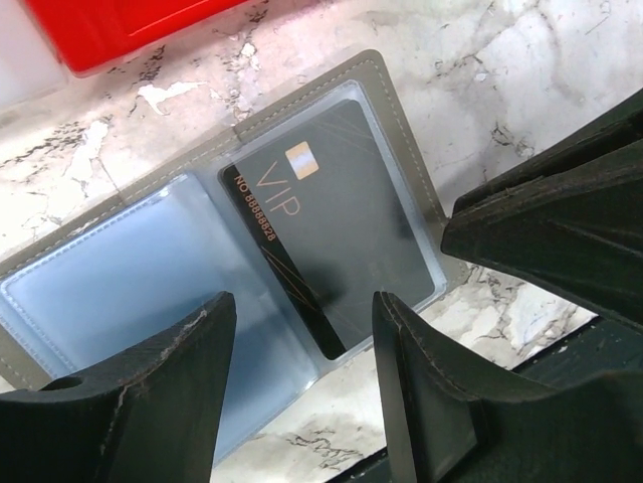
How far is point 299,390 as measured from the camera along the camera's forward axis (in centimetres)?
18.0

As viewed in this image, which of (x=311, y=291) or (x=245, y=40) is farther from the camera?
(x=311, y=291)

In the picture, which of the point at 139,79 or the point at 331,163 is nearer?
the point at 139,79

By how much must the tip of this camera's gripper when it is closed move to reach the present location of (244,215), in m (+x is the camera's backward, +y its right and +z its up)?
(-0.009, -0.022, 0.030)

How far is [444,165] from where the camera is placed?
0.618 ft

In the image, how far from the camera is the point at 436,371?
0.079 meters

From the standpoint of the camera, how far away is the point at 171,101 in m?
0.141

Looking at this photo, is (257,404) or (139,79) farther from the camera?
(257,404)

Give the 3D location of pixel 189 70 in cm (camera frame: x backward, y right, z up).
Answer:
(-14.2, -4.3, 5.5)

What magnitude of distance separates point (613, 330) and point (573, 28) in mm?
177

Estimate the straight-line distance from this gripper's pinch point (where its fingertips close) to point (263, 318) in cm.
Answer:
2.6

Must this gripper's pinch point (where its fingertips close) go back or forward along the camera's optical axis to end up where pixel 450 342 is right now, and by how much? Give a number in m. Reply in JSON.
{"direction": "back", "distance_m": 0.052}

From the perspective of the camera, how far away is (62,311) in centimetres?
14.0

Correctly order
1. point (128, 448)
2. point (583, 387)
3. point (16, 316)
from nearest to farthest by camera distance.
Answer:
1. point (583, 387)
2. point (128, 448)
3. point (16, 316)

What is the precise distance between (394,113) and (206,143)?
75mm

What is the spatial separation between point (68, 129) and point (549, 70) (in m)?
0.202

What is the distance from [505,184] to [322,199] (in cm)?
6.6

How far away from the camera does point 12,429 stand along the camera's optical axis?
4.4cm

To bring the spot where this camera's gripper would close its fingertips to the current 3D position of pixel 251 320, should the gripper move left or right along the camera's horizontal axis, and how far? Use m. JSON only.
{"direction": "left", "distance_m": 0.021}

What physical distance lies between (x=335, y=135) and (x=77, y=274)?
0.101 meters

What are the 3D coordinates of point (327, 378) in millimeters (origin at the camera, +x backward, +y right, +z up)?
(-186, 2, -59)

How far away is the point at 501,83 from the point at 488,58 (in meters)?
0.013

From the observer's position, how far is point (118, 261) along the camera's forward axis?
14.4cm

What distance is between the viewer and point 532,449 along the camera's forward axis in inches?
1.77

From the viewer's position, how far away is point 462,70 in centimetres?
18.3

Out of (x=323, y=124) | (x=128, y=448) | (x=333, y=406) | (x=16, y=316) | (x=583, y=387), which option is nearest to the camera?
(x=583, y=387)

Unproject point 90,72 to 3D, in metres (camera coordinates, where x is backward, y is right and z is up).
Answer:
(-0.107, -0.056, 0.041)
